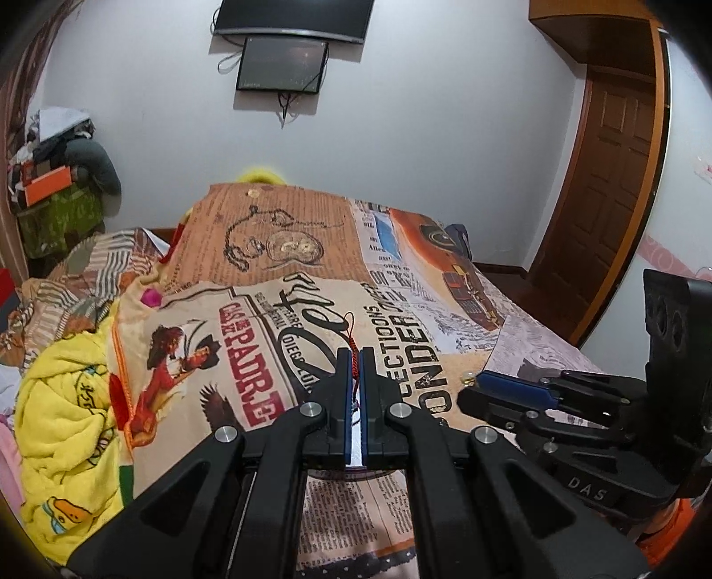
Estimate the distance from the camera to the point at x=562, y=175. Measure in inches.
61.8

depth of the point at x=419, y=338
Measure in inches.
13.5

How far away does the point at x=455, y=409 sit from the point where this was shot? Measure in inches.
10.8

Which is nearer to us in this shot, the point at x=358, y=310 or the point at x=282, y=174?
point at x=358, y=310

